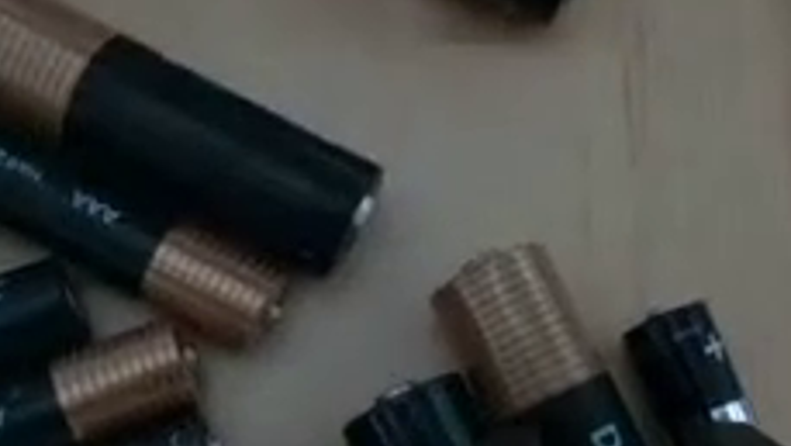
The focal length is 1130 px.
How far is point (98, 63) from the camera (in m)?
0.118
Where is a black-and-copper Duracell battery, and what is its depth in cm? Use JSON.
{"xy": [157, 133], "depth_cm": 11.8}
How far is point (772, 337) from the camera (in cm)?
13.4
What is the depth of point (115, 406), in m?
0.115
